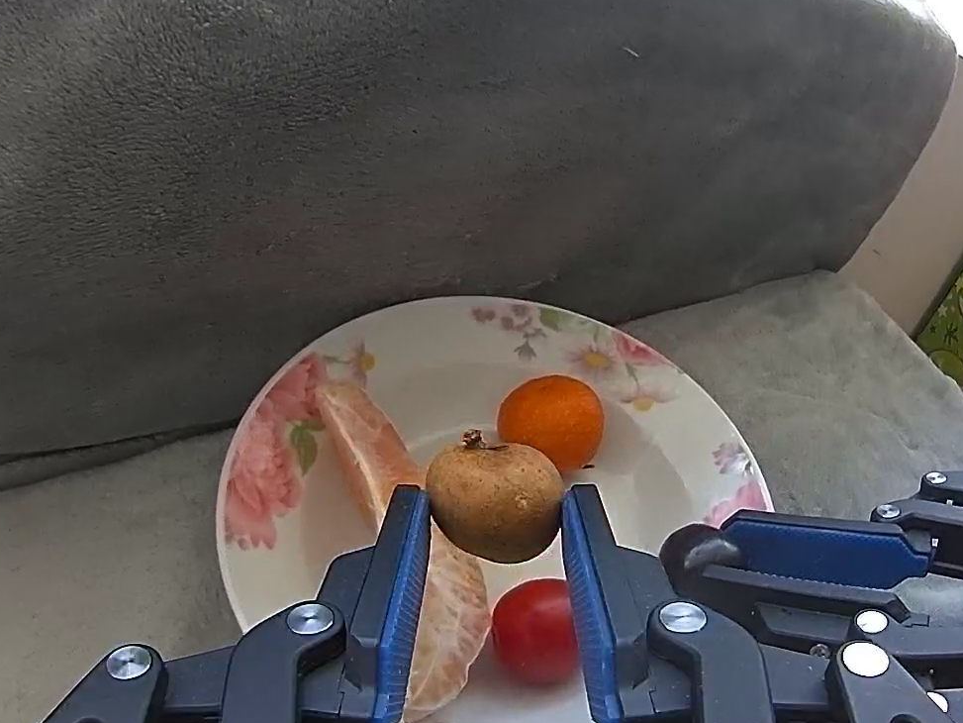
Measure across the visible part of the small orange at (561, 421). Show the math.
Actual size ≈ 3.5 cm
Endpoints: (509, 393), (599, 441)
Size in the image = √((599 - 509)² + (441 - 393)²) = 102 px
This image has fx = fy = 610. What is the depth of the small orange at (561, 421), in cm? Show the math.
Depth = focal length · actual size / size in the image = 610 · 3.5 / 102 = 20.9 cm
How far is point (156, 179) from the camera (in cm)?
12.9
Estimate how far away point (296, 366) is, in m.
0.20
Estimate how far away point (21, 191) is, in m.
0.11
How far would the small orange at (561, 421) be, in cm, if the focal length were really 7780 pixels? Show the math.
Depth = focal length · actual size / size in the image = 7780 · 3.5 / 102 = 267.0 cm
